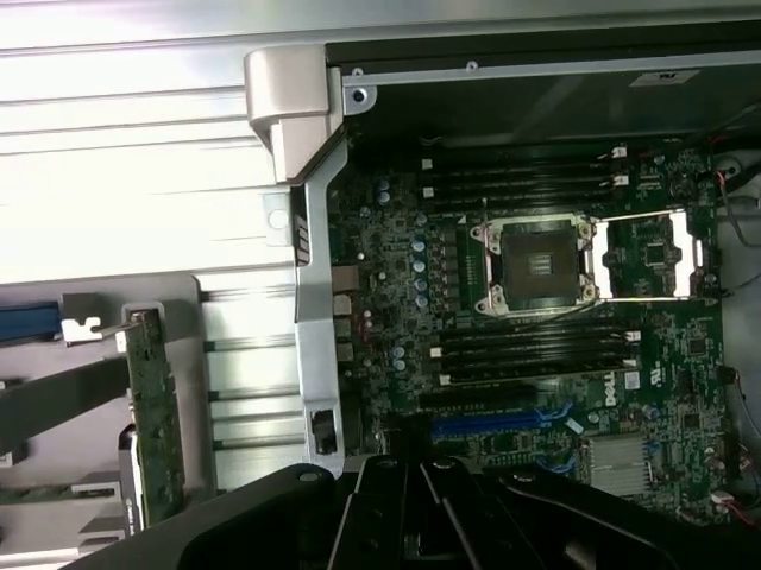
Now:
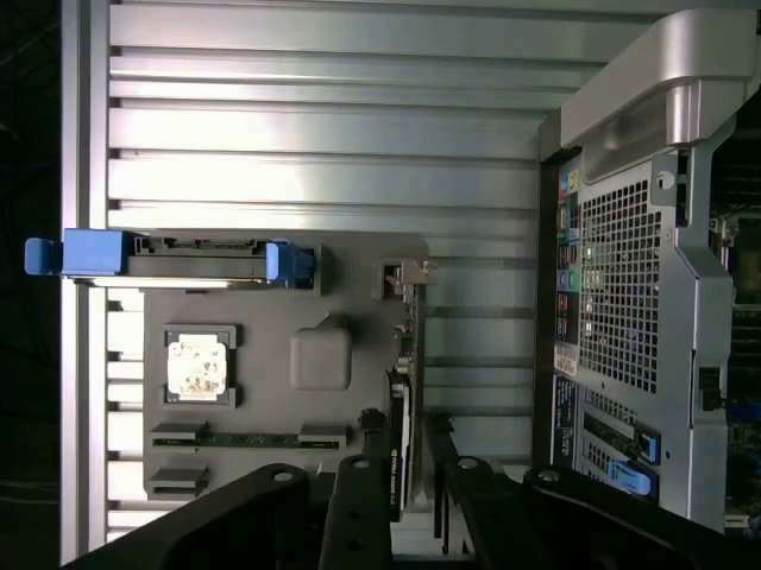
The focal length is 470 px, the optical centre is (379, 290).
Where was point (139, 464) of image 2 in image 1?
out of view
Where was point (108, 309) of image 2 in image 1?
out of view
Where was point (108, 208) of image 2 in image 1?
out of view
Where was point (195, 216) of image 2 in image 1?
out of view
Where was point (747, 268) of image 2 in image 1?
[516, 274]
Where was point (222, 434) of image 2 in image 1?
[8, 490]
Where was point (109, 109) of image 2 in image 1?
out of view
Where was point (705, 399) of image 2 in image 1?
[321, 443]
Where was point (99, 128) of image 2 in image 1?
out of view
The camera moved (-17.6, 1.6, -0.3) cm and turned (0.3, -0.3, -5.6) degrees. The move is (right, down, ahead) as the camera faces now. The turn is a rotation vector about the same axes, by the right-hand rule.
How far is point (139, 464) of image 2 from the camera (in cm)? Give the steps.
In image 1: out of view, so can't triangulate
Depth by eye ≈ 36.8 cm
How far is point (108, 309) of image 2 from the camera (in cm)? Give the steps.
In image 1: out of view, so can't triangulate
Depth by eye ≈ 36.7 cm
